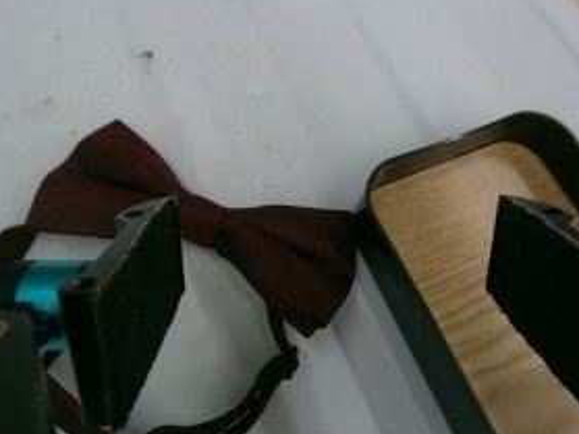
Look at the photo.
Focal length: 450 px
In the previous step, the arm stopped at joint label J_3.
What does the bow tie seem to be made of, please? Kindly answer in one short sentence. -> The bow tie seems to be made of fabric.
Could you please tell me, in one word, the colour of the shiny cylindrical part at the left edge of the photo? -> Blue
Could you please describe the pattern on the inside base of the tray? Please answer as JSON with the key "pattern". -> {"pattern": "wood grain"}
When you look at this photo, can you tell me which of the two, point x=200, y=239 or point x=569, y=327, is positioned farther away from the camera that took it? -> I'd go with point x=200, y=239.
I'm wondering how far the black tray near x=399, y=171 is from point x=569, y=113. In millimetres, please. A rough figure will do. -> Estimated: 114 millimetres.
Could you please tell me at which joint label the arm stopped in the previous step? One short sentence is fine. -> The arm stopped at joint label J_3.
